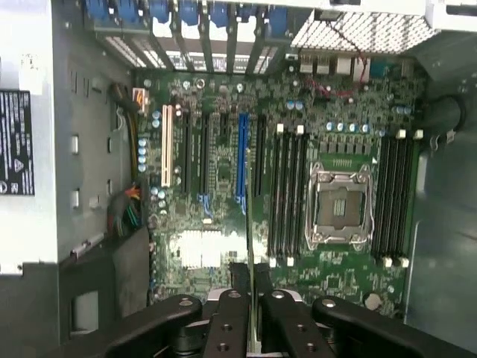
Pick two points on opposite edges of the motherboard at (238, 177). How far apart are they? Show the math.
Real size ~ 31.8 cm
Endpoints: (138, 171), (413, 188)
Size in the image = sqrt((413 - 138)**2 + (188 - 171)**2) = 276 px
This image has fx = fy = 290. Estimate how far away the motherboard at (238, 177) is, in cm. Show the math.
Distance = focal length * real size / size in the image = 290 * 31.8 / 276 = 33.4 cm
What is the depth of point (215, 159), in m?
0.331
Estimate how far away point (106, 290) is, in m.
0.216
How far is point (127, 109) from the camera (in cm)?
26.7
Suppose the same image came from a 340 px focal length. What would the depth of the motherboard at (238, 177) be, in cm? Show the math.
Distance = focal length * real size / size in the image = 340 * 31.8 / 276 = 39.2 cm
